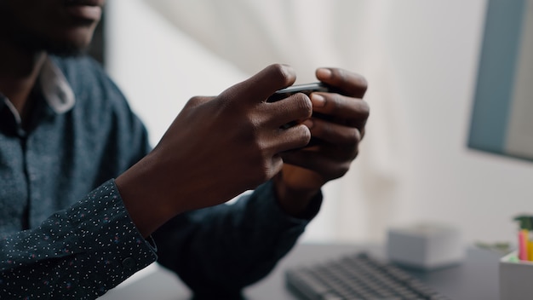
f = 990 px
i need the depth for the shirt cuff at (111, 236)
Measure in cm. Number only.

74.2

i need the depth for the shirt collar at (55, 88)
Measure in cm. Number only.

101.0

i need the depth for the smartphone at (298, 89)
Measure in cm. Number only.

78.2

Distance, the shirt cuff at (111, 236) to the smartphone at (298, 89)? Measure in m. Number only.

0.184

